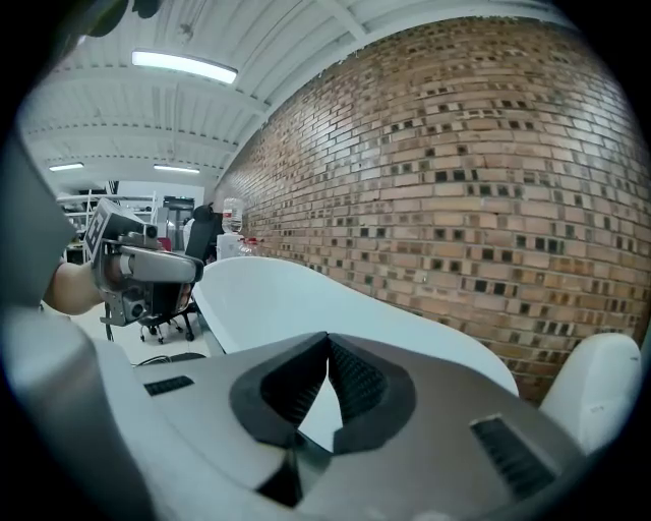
estimated depth of pixel (313, 121) (cm)	96.1
farther from camera (pixel (439, 137) vs pixel (257, 222))	pixel (257, 222)
pixel (391, 292) z distance from camera (cm)	66.5
viewer distance to pixel (281, 317) (cm)	86.6
estimated depth of pixel (356, 251) (cm)	78.5
measured depth of pixel (456, 190) (cm)	45.8
